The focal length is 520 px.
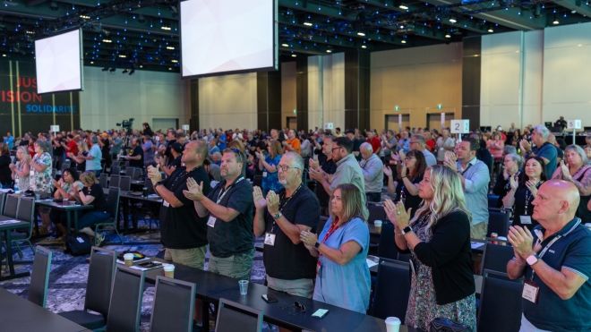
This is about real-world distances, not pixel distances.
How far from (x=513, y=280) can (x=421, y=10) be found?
13.4m

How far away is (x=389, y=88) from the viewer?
23.9 metres

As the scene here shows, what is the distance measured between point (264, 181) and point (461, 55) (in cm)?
1607

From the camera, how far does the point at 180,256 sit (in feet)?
13.8

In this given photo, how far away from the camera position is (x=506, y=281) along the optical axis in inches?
117

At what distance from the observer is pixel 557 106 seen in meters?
18.4

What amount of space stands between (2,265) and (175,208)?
146 inches

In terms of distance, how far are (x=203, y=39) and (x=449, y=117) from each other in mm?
17307

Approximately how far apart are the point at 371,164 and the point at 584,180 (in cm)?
266

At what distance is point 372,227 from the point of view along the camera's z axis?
17.6 feet

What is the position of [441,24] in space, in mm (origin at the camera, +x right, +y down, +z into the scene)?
(5293, -5115, 18844)

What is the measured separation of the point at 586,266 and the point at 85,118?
28968 mm

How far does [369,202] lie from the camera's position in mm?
6113

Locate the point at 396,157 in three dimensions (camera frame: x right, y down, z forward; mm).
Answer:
(2078, -185, 10750)

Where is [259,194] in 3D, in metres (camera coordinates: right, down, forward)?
(-0.24, 0.19, 3.48)

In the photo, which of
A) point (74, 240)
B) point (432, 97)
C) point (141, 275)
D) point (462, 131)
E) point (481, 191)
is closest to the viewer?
point (141, 275)

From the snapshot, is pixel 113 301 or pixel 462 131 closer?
pixel 113 301

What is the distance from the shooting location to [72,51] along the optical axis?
9789 mm

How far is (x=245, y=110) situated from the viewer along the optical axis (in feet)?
90.2

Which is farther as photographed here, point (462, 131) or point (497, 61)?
point (497, 61)

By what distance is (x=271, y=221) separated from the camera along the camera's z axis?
4.42 metres

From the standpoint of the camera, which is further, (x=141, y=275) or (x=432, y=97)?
(x=432, y=97)

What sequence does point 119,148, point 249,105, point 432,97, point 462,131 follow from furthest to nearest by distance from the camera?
1. point 249,105
2. point 432,97
3. point 119,148
4. point 462,131
